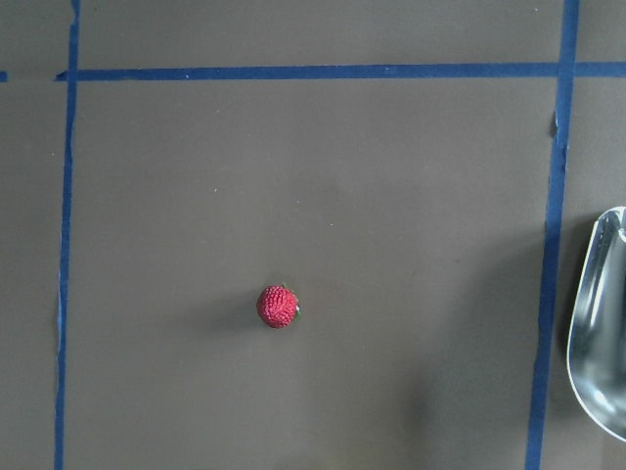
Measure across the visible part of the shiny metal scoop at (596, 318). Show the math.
Actual size ≈ 12.5 cm
Opposite edges: (596, 220), (596, 423)
Apparent size = 423 − 220 = 203 px
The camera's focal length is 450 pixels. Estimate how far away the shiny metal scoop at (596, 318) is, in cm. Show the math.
Distance = focal length × actual size ÷ apparent size = 450 × 12.5 ÷ 203 = 27.7 cm
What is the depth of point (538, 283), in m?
0.319
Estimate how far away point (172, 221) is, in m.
0.383
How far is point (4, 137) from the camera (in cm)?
42.0
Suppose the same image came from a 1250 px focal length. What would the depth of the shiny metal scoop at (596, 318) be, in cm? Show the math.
Distance = focal length × actual size ÷ apparent size = 1250 × 12.5 ÷ 203 = 77.0 cm
